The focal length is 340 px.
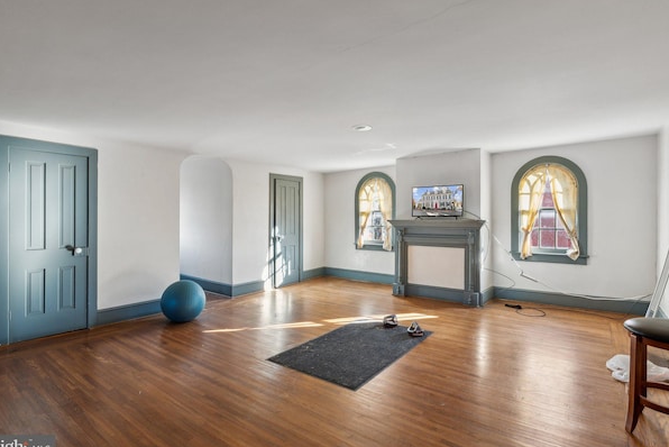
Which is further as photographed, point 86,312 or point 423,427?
point 86,312

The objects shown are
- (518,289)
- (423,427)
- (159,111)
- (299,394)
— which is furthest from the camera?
(518,289)

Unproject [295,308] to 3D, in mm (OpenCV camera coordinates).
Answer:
(-593, 1302, 5305)

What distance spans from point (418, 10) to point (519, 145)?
13.3 ft

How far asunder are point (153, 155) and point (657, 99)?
235 inches

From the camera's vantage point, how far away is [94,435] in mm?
2216

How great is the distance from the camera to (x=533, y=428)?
7.36ft

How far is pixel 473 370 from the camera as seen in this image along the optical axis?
3.11 meters

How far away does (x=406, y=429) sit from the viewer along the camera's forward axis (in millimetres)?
2252

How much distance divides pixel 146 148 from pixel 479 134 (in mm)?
4650

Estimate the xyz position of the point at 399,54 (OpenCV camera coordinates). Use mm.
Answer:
(431, -1126, 2277)

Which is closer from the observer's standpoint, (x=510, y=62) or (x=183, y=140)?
(x=510, y=62)

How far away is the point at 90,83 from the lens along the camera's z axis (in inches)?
108

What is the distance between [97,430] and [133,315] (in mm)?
2890

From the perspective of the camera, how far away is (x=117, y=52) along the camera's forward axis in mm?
2219

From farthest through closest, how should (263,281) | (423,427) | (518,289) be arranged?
1. (263,281)
2. (518,289)
3. (423,427)

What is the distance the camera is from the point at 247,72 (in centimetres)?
255

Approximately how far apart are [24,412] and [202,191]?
15.4 ft

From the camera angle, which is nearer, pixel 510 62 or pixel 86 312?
pixel 510 62

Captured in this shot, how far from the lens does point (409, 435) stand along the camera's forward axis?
2.20 m

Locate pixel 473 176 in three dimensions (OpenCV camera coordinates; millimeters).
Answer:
(2213, -745, 5459)

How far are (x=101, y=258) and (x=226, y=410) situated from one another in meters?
3.18

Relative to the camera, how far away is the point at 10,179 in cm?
379
